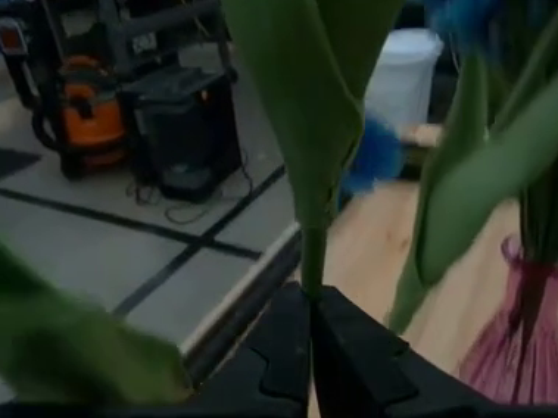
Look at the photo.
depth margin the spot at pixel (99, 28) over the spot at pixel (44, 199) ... 2 feet
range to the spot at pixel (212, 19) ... 12 feet
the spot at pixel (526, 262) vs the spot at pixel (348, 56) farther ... The spot at pixel (526, 262)
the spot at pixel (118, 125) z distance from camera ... 9 feet
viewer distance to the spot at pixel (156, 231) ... 7 feet
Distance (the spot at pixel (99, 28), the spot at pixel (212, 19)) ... 3 feet
